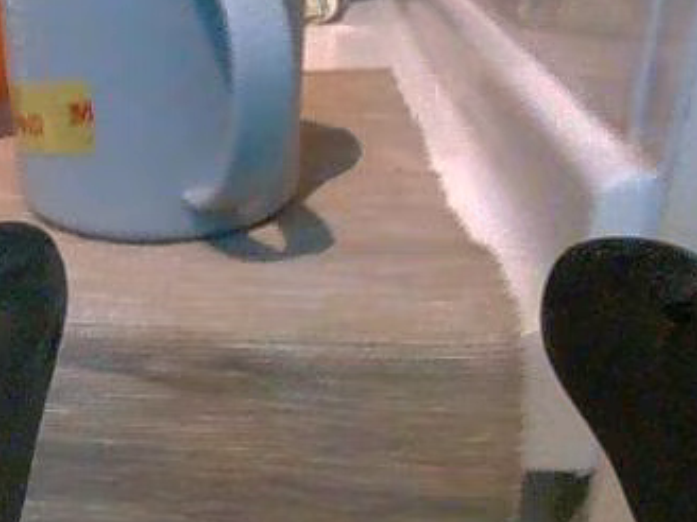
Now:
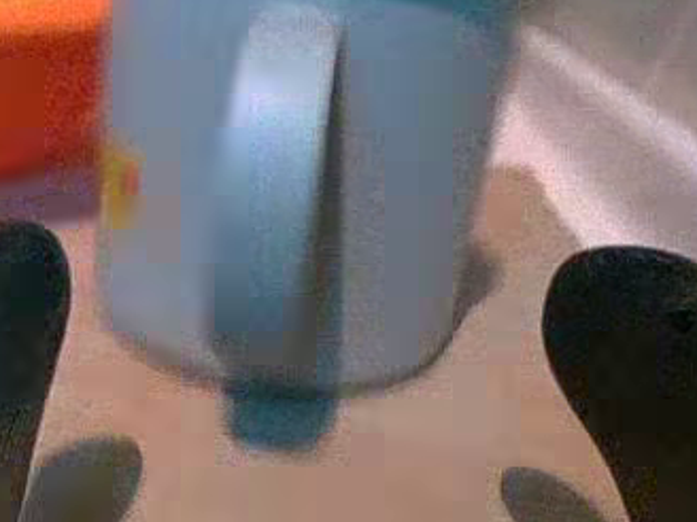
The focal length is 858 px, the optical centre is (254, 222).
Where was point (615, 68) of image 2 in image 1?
out of view
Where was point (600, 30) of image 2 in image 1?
out of view
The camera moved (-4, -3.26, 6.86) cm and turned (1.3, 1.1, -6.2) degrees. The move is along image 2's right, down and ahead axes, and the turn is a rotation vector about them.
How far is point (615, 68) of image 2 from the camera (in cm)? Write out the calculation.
Match in image 1: out of view, so can't triangulate
Depth by eye ≈ 32.0 cm
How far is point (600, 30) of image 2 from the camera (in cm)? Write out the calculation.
Match in image 1: out of view, so can't triangulate
Depth by eye ≈ 34.6 cm
